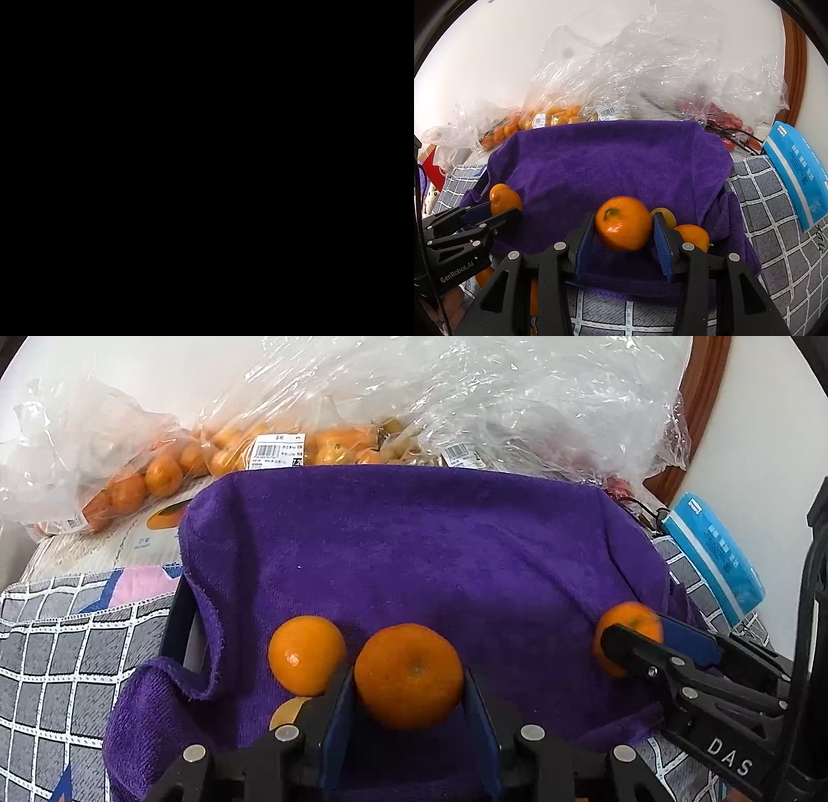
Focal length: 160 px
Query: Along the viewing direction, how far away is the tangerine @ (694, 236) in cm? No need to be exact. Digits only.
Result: 10
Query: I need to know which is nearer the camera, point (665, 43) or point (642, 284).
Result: point (642, 284)
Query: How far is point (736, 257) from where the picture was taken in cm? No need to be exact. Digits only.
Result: 6
